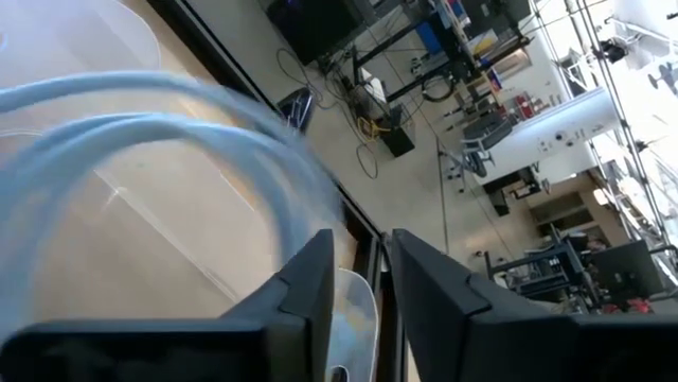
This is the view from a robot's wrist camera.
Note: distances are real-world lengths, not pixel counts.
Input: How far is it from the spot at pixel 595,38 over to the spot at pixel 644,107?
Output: 3.7 feet
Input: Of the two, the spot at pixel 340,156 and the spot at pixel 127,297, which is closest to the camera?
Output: the spot at pixel 127,297
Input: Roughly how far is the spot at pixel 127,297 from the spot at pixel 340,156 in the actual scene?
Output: 8.0 feet
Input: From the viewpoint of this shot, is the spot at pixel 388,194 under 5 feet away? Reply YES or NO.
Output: NO
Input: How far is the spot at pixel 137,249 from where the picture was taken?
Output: 0.6 feet
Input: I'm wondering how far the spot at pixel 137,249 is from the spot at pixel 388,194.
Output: 9.3 feet
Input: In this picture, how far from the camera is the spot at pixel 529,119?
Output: 16.7 feet
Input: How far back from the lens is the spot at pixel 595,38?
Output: 15.4 feet
